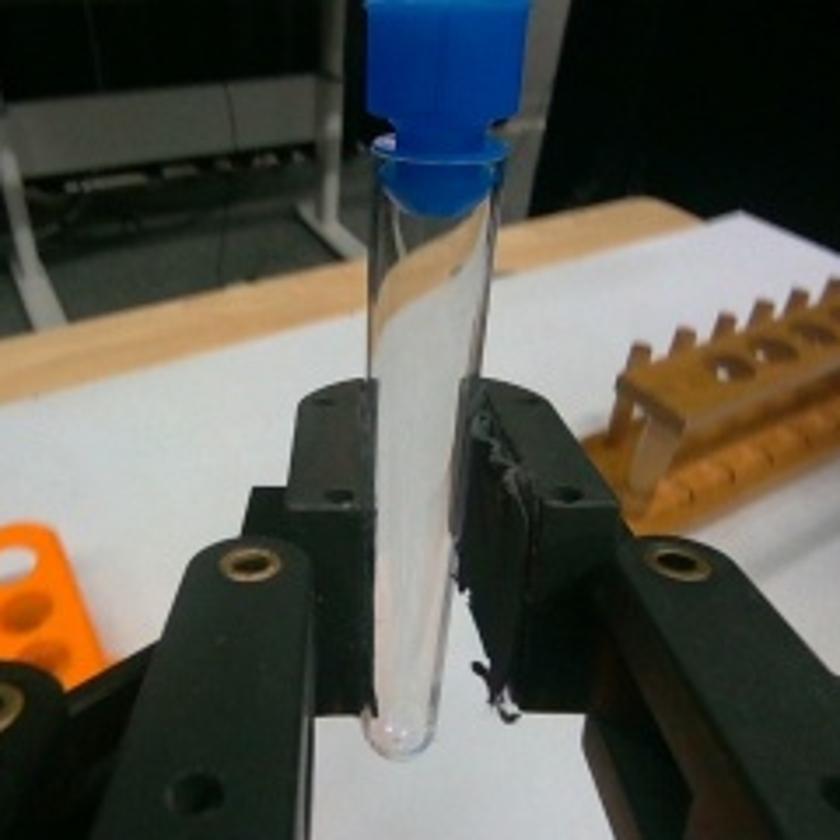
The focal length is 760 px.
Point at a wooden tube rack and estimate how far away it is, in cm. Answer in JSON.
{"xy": [761, 397], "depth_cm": 30.6}
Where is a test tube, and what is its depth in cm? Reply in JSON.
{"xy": [435, 194], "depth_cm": 6.9}
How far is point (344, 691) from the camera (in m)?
0.085
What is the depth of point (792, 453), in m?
0.385
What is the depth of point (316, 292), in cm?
55.8
